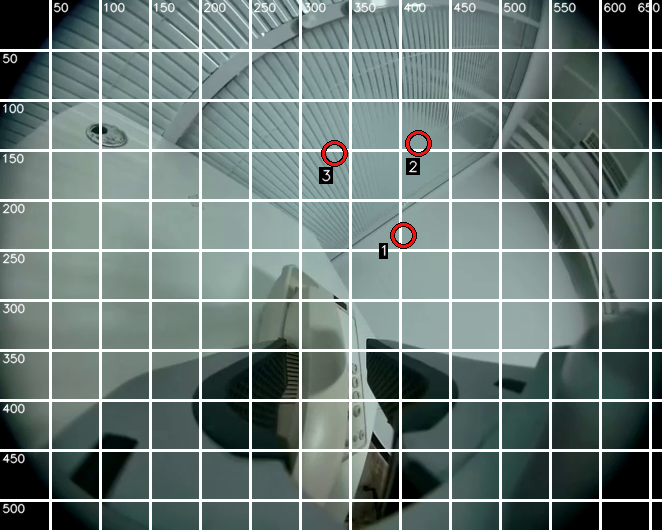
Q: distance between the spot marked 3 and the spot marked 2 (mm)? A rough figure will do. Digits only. 440
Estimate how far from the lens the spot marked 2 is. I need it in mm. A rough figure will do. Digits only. 547
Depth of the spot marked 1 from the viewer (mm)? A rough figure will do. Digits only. 1094
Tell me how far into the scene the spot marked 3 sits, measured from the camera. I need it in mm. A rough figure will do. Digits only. 440
